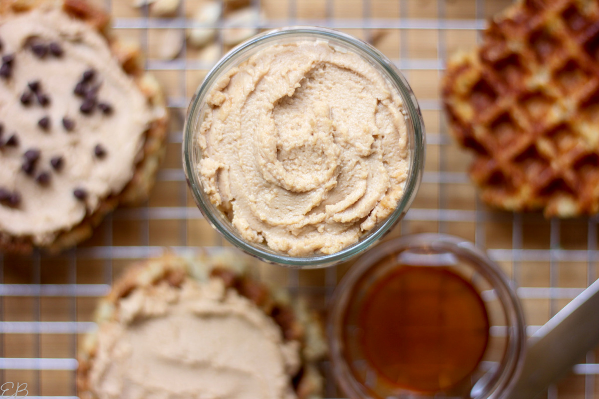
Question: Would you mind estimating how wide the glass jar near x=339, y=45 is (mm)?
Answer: My estimate is 79 millimeters.

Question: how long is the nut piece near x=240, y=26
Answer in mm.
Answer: I'd guess 19 millimeters.

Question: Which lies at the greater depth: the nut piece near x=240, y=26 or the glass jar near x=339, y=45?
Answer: The nut piece is the more distant one.

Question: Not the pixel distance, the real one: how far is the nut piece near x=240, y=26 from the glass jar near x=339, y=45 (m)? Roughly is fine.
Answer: My estimate is 0.07 meters.

